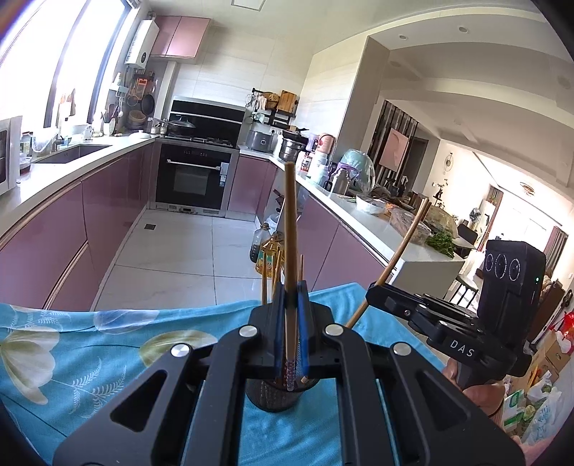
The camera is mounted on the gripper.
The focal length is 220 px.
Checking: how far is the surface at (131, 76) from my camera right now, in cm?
The camera is 144.5 cm from the surface at (131, 76).
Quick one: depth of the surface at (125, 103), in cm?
Maybe 155.5 cm.
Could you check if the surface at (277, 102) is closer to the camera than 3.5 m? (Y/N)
Y
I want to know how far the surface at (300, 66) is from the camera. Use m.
Roughly 2.313 m from the viewpoint.
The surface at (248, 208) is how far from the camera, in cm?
Estimated at 249.4 cm.
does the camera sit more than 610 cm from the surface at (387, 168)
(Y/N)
N
